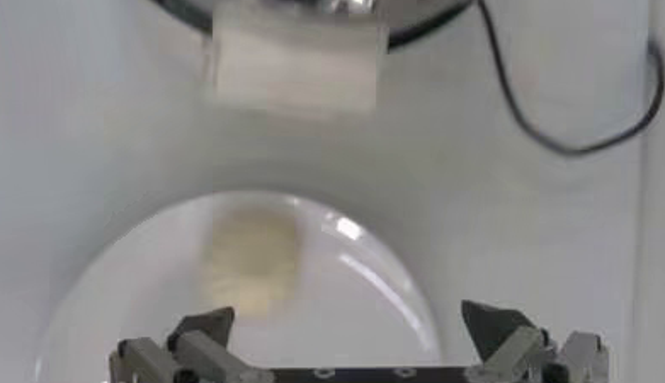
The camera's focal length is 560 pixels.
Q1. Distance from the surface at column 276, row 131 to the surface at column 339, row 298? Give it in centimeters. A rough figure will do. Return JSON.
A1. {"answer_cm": 15}

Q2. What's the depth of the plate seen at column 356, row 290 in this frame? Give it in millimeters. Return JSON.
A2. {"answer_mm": 461}

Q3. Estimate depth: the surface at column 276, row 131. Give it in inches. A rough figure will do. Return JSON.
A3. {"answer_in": 18}

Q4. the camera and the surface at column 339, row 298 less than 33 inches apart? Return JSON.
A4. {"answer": true}

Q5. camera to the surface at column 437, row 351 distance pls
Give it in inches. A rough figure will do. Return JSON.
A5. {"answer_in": 18}

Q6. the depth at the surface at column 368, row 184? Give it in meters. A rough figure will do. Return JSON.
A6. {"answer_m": 0.48}

